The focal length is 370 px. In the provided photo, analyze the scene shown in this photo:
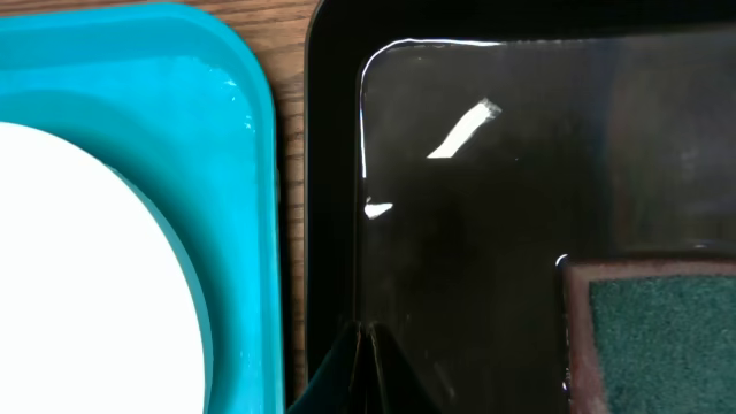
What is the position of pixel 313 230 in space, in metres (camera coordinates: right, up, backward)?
(-0.019, -0.009, -0.136)

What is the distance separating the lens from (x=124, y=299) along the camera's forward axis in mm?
160

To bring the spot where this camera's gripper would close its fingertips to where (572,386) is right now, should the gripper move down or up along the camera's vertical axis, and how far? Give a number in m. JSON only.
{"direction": "down", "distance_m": 0.032}

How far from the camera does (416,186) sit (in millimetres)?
142

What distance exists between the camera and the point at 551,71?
13.3 centimetres

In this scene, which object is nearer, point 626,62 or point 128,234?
point 626,62

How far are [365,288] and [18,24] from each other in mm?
175

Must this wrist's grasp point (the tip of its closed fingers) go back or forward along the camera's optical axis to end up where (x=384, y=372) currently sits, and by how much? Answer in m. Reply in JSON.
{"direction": "back", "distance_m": 0.028}

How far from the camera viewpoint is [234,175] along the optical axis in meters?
0.15

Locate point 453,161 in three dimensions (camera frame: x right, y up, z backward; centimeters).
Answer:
(3.3, 1.6, -14.0)

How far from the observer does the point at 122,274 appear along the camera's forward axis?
159 millimetres

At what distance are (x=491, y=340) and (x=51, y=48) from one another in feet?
0.71

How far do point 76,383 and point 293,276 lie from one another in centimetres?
11.4

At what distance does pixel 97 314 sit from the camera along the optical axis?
0.532ft

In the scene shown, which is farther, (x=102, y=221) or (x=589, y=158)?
(x=102, y=221)

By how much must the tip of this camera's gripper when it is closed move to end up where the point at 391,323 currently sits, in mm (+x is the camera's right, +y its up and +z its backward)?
(11, -11, -51)

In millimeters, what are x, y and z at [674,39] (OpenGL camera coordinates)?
(106, 57, -127)

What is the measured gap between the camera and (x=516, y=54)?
0.441 feet

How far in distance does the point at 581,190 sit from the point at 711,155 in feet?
0.14

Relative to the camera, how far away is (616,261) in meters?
0.13

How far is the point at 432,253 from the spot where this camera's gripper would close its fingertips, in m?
0.06

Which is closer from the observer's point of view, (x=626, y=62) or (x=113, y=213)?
(x=626, y=62)

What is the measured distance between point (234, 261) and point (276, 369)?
0.05 metres

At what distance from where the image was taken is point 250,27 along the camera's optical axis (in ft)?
0.49

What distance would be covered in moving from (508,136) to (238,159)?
10.6 cm
